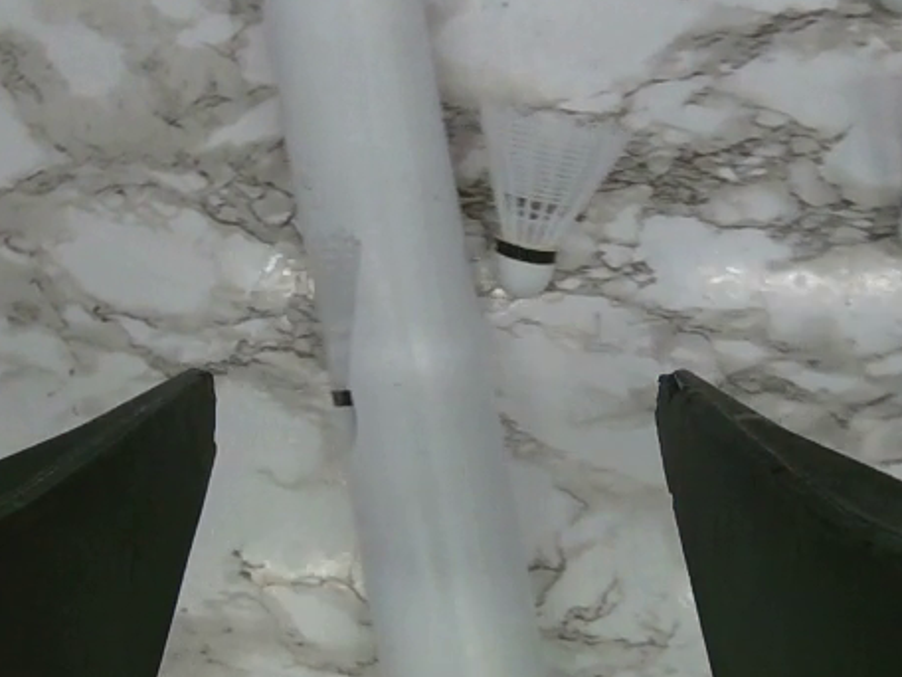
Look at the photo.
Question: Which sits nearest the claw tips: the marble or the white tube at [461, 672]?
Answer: the white tube

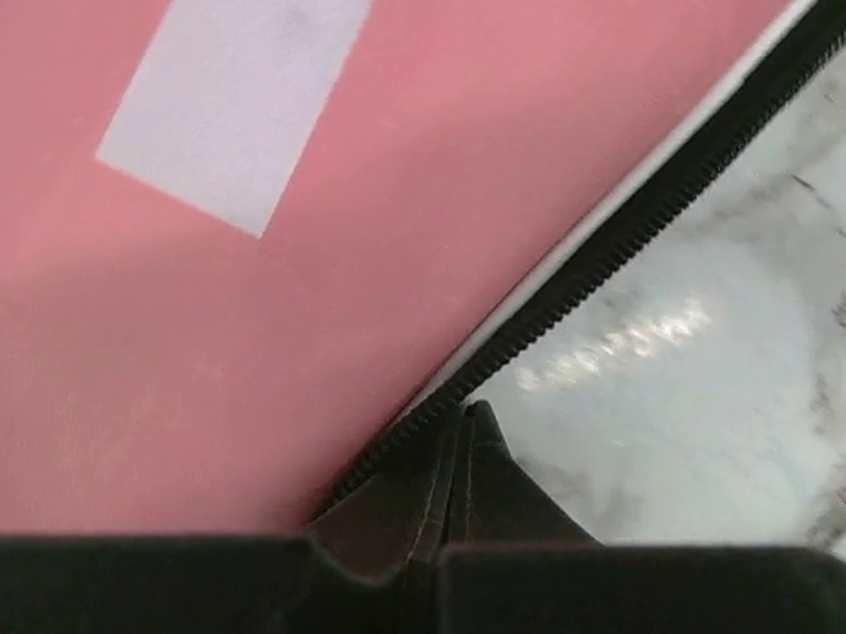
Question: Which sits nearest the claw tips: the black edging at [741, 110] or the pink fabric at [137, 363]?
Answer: the pink fabric

